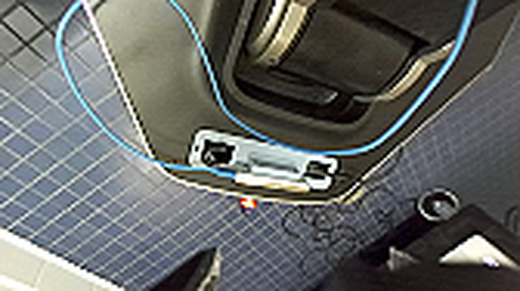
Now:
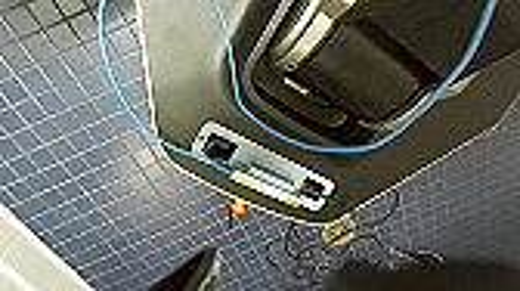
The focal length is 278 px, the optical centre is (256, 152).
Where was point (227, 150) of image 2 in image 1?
[225, 153]
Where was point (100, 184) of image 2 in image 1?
[109, 197]
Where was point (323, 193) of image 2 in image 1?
[328, 171]
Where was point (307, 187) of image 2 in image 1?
[311, 168]
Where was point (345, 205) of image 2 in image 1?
[351, 178]
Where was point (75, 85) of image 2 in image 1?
[56, 108]
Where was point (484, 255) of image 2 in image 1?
[492, 181]
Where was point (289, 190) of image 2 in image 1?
[296, 179]
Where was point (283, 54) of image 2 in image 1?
[262, 49]
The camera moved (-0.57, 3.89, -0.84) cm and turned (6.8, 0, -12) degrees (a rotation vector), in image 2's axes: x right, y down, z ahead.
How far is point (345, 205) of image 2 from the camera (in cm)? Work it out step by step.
Match in image 1: (351, 178)
Lens distortion: small
Corrected for the turn = (351, 178) rotated by (-6.8, 0, 12) degrees = (342, 231)
Shift in y = 231 − 205 = 26 px
Pixels from centre = 231 − 152 = 79 px
Depth = (focal length × move down − pixels from centre × move ahead) / shift = (278 × 3.89 − 79 × (-0.84)) / 26 = (1081.42 − (-66.36)) / 26 = 1147.78 / 26 = 44.1 cm
